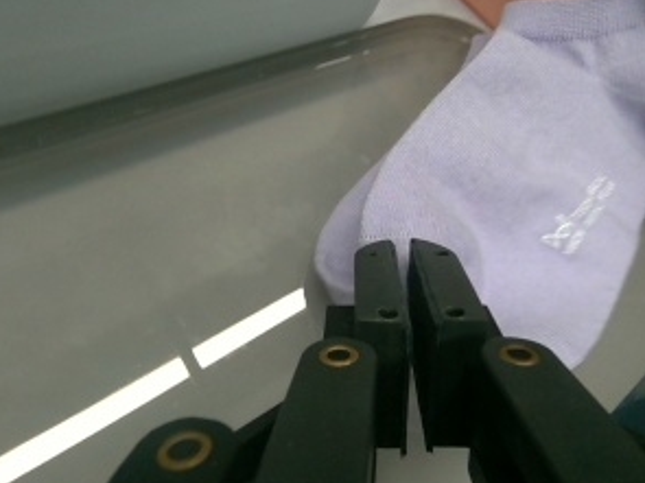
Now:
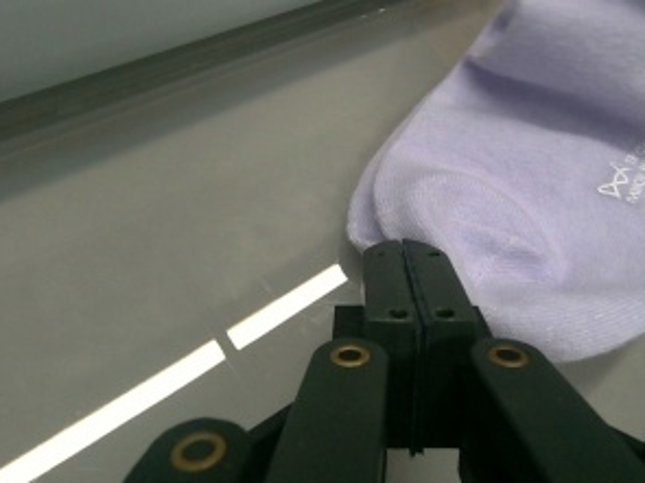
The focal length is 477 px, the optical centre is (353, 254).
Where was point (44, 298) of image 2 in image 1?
[8, 313]
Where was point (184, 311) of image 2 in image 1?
[149, 329]
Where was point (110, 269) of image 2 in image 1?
[76, 286]
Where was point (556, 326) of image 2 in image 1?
hidden
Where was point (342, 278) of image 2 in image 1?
[303, 304]
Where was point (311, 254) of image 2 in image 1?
[277, 277]
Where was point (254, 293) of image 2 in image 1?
[219, 314]
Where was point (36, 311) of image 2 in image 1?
out of view
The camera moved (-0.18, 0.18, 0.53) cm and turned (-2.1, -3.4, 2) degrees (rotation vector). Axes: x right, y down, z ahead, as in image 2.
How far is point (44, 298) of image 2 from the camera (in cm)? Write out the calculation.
Same point in image 1: (8, 313)
Lens distortion: small
Without the rotation = (8, 313) rotated by (2.1, 3.4, -2) degrees = (53, 304)
Shift in x = 53 - 44 = 9 px, too small to triangulate
Depth by eye ≈ 10.4 cm
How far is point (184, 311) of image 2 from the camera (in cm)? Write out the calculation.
Same point in image 1: (149, 329)
Lens distortion: small
Without the rotation = (149, 329) rotated by (2.1, 3.4, -2) degrees = (185, 316)
Shift in y = 316 - 311 = 5 px, too small to triangulate
Depth by eye ≈ 10.9 cm
